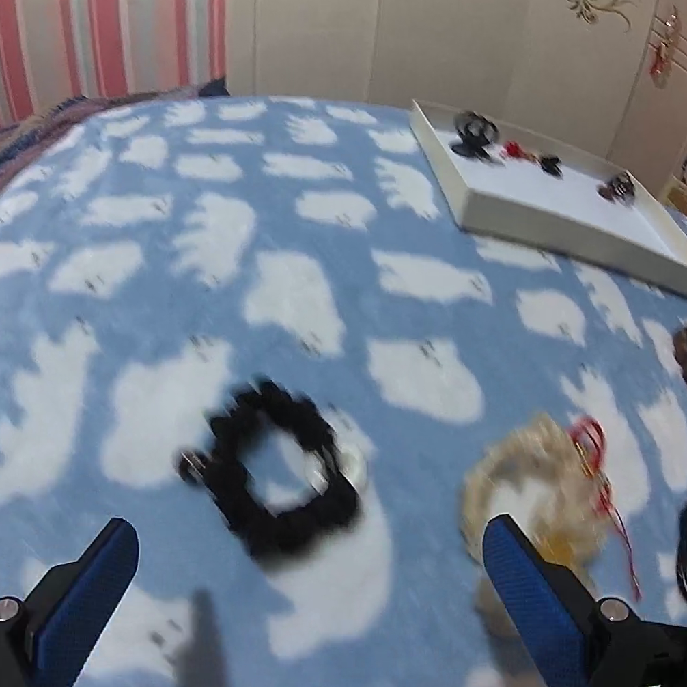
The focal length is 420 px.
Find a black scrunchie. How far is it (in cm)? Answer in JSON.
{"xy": [268, 534], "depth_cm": 13.9}
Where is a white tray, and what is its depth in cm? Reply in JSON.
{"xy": [514, 201], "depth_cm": 25.6}
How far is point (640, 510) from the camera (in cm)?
16.8
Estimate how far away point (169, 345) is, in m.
0.202
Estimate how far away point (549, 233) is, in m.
0.274
